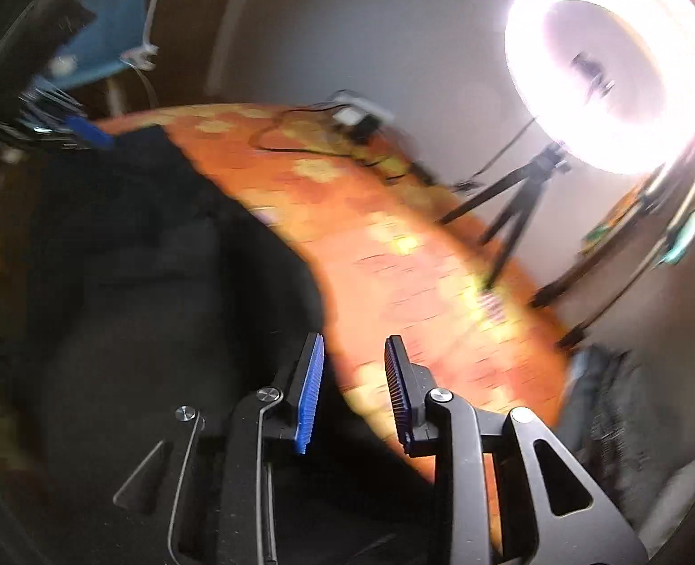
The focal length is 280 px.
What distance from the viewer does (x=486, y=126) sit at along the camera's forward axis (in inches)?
14.69

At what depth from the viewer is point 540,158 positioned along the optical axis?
23.7 centimetres

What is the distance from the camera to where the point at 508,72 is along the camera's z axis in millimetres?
295

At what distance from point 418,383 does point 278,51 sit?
1032mm

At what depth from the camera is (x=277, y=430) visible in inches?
2.73

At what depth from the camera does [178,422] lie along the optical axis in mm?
63

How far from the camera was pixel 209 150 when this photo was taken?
27.4 cm

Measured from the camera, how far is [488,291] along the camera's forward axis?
0.307 m

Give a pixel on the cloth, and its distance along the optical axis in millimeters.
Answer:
[417,281], 263 millimeters

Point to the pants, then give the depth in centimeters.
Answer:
(148,281), 14.6 centimeters

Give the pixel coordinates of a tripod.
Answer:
(512,214)

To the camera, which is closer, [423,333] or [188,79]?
[423,333]

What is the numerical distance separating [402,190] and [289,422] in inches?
14.46

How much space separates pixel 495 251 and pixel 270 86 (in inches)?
35.18

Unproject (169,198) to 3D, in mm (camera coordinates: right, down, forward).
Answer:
(-158, -73, 200)

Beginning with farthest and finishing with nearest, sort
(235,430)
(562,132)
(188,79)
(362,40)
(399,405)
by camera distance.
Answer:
(188,79) > (362,40) > (562,132) > (399,405) > (235,430)

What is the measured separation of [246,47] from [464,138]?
41.44 inches

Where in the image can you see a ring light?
(615, 79)

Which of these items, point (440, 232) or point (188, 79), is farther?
point (188, 79)

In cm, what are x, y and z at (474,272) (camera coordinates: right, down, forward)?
(15.7, -1.1, 31.8)

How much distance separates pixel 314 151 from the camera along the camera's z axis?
1.190 feet
